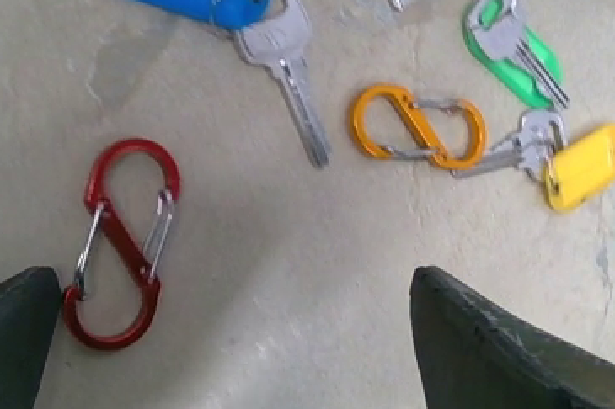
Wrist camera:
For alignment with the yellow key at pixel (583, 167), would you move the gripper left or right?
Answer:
Right
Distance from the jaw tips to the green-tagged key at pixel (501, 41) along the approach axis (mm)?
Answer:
97 mm
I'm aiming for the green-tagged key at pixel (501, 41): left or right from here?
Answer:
Right
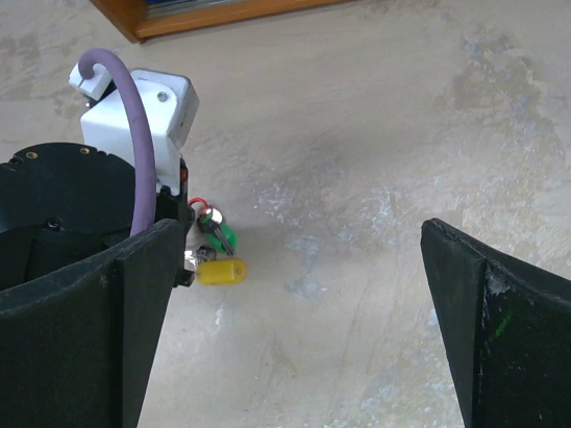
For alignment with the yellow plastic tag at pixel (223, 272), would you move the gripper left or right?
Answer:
Left
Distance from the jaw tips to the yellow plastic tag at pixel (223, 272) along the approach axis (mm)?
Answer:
92 mm
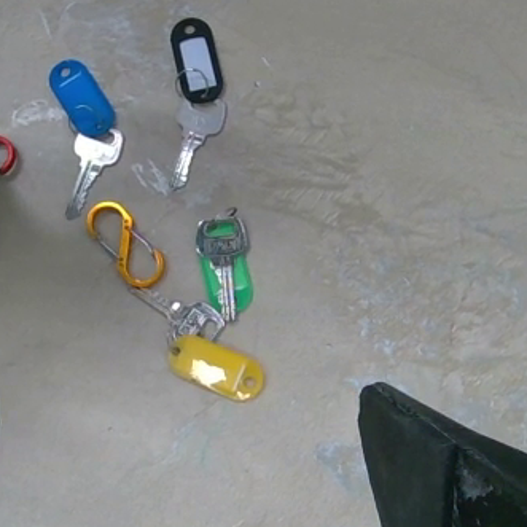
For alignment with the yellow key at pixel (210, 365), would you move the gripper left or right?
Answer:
Right
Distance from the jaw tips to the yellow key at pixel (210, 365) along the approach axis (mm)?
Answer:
99 mm
